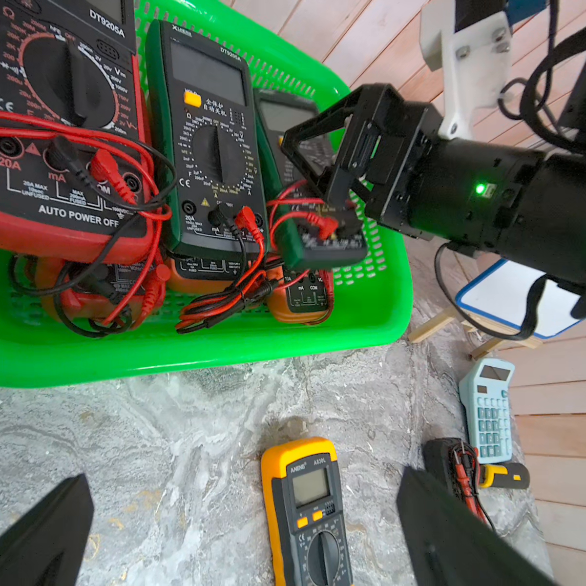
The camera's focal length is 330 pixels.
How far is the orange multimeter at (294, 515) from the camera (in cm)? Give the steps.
True size ≈ 6.7 cm
Edge pixels: (267, 519), (342, 510)
Apparent size = √((342 - 267)² + (519 - 510)²) = 76 px
Depth = focal length · true size / apparent size = 330 · 6.7 / 76 = 29.1 cm
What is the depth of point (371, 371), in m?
0.402
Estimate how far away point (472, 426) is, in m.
0.479
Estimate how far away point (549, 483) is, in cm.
57.8
